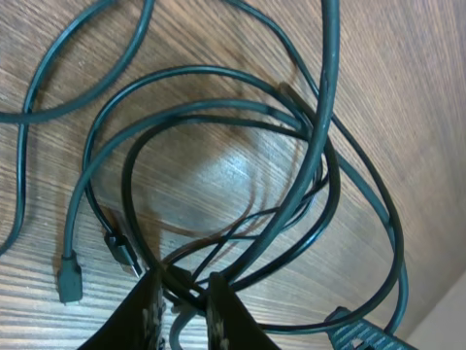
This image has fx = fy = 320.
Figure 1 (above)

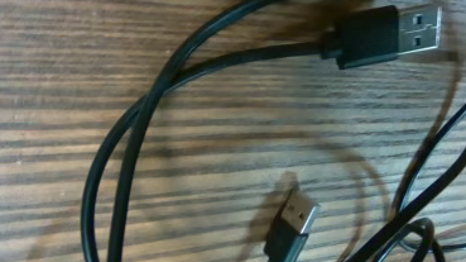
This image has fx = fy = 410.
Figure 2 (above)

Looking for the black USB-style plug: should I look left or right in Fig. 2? right
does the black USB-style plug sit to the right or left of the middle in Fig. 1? left
